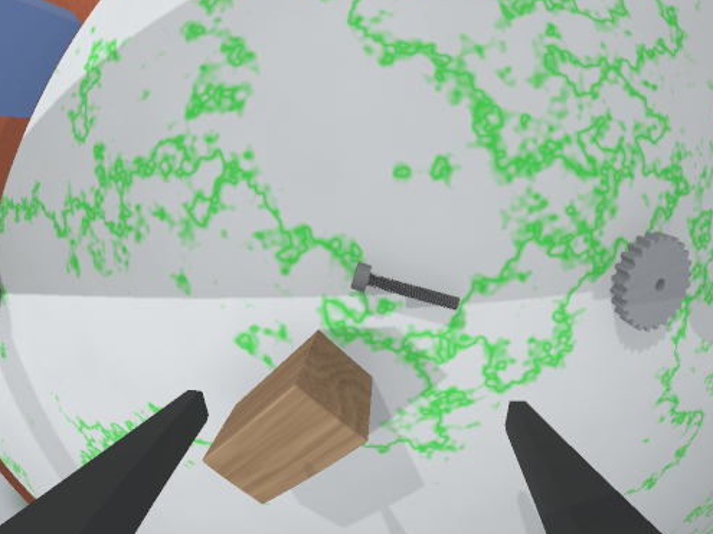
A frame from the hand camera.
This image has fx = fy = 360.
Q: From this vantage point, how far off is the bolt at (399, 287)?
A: About 0.143 m.
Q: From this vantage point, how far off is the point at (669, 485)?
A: About 0.181 m.
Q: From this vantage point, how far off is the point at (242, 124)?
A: About 0.139 m.
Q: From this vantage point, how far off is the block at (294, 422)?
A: About 0.120 m.
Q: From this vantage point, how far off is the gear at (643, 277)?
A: About 0.128 m.
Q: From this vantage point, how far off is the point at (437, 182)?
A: About 0.138 m.
